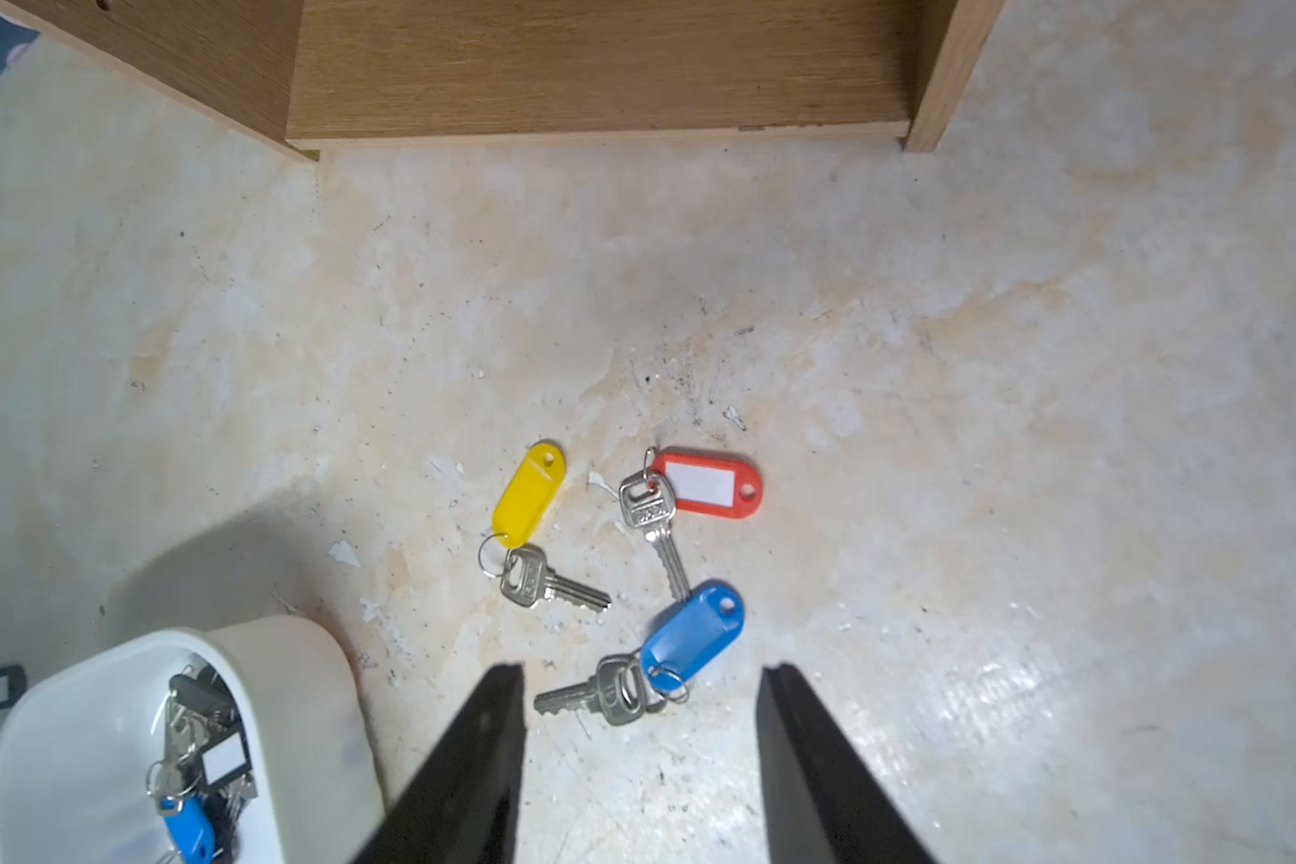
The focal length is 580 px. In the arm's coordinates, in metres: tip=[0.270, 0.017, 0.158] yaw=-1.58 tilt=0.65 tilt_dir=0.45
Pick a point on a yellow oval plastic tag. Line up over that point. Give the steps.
Yellow oval plastic tag: at (539, 476)
Going straight down, the gripper lands at: (736, 546)
Offset right in the image: about -0.088 m
Offset up in the image: about 0.024 m
Image right, in the arm's axes = (cos(yaw), sin(yaw)) = (cos(-1.58), sin(-1.58)) = (-0.009, -1.000)
Image up, in the arm's axes = (-sin(yaw), cos(yaw)) = (1.000, -0.009)
Move = offset right * image right + offset up * image up = -0.088 * (-0.009, -1.000) + 0.024 * (1.000, -0.009) = (0.025, 0.088) m
Goal = tip + move = (0.270, 0.017) + (0.025, 0.088) = (0.295, 0.105) m
Length of the move = sqrt(0.025^2 + 0.088^2) = 0.091 m
Lined up before the move (within 0.02 m)? 0.091 >= 0.02, so no
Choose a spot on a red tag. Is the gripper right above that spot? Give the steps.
Red tag: at (716, 483)
Going straight down, the gripper lands at: (736, 546)
Offset right in the image: about -0.008 m
Offset up in the image: about 0.024 m
Image right, in the arm's axes = (cos(yaw), sin(yaw)) = (cos(-1.58), sin(-1.58)) = (-0.009, -1.000)
Image up, in the arm's axes = (-sin(yaw), cos(yaw)) = (1.000, -0.009)
Move = offset right * image right + offset up * image up = -0.008 * (-0.009, -1.000) + 0.024 * (1.000, -0.009) = (0.024, 0.008) m
Goal = tip + move = (0.270, 0.017) + (0.024, 0.008) = (0.294, 0.025) m
Length of the move = sqrt(0.024^2 + 0.008^2) = 0.025 m
Lined up (within 0.02 m)? 0.025 >= 0.02, so no
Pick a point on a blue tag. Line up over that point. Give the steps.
Blue tag: at (705, 623)
Going straight down, the gripper lands at: (736, 546)
Offset right in the image: about -0.013 m
Offset up in the image: about -0.029 m
Image right, in the arm's axes = (cos(yaw), sin(yaw)) = (cos(-1.58), sin(-1.58)) = (-0.009, -1.000)
Image up, in the arm's axes = (-sin(yaw), cos(yaw)) = (1.000, -0.009)
Move = offset right * image right + offset up * image up = -0.013 * (-0.009, -1.000) + (-0.029) * (1.000, -0.009) = (-0.029, 0.013) m
Goal = tip + move = (0.270, 0.017) + (-0.029, 0.013) = (0.241, 0.030) m
Length of the move = sqrt((-0.029)^2 + 0.013^2) = 0.032 m
Lined up before the move (within 0.02 m)? 0.032 >= 0.02, so no
